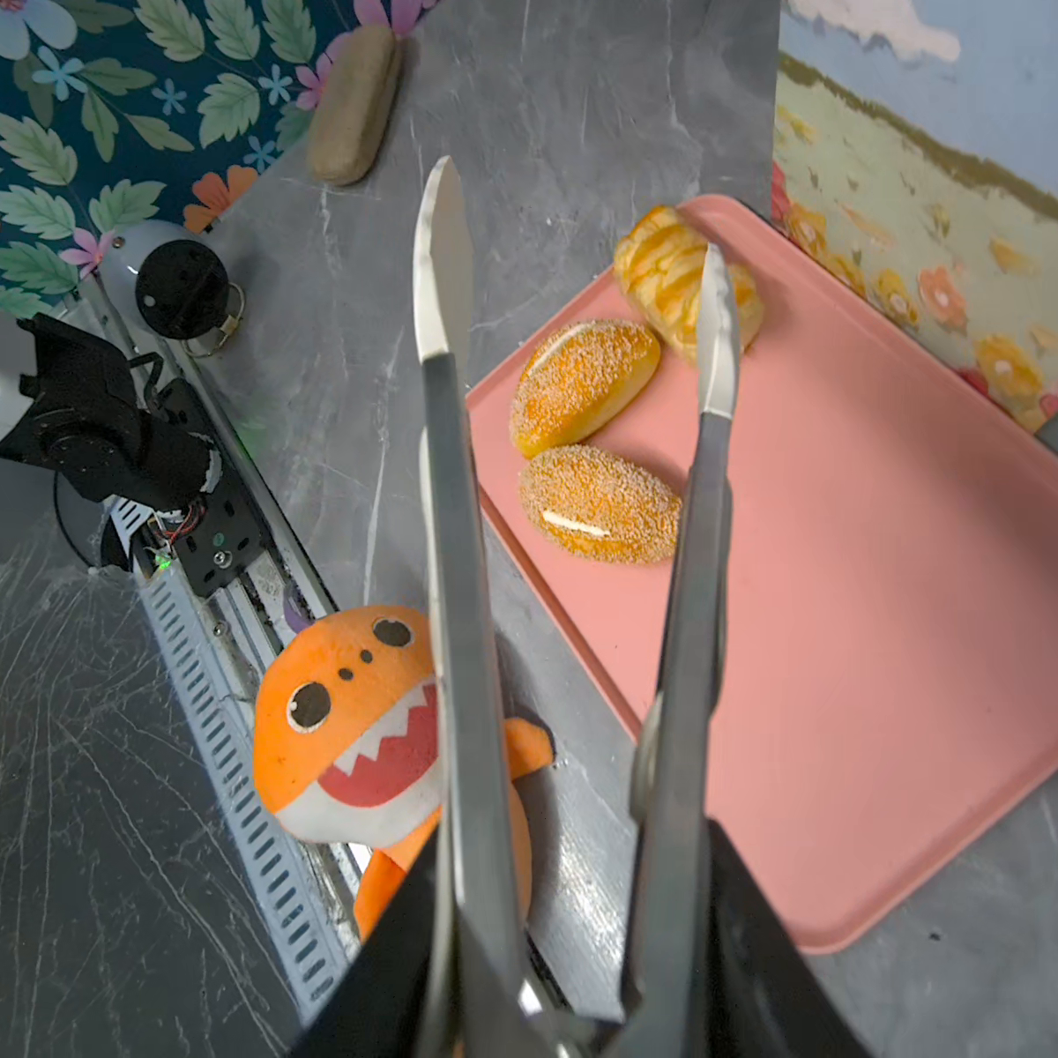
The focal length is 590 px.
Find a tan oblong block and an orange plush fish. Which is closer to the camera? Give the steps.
Tan oblong block: at (354, 100), depth ~ 54.2 cm
Orange plush fish: at (365, 724), depth ~ 30.0 cm
Comparison: 30.0 < 54.2
Answer: orange plush fish
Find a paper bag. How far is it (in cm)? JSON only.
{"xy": [972, 210], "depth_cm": 25.8}
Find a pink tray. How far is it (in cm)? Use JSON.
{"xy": [925, 596], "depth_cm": 32.7}
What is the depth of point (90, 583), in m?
0.506
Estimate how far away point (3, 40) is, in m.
0.496
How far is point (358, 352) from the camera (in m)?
0.502
